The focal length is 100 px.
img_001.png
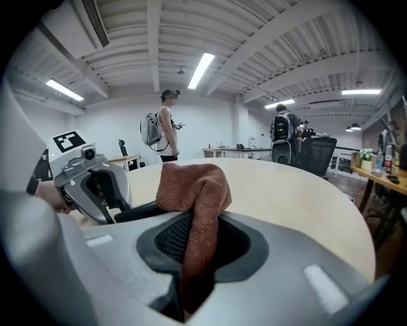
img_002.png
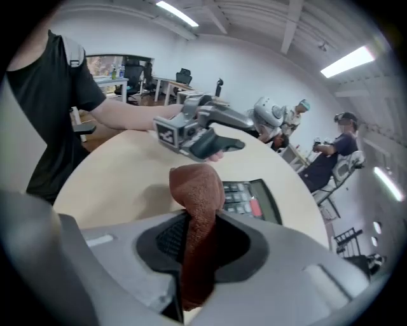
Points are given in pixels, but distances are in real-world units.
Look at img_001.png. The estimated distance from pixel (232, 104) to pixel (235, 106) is 0.16 m.
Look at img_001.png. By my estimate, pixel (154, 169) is 0.57 m from the camera.
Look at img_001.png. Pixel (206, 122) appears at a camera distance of 3.46 m.
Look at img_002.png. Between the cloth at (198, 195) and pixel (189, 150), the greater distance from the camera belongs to pixel (189, 150).
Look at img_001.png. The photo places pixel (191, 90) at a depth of 3.01 m.
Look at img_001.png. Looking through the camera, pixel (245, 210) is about 0.20 m away.
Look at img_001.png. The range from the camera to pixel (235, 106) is 3.67 m.
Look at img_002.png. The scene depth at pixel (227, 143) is 0.22 m.
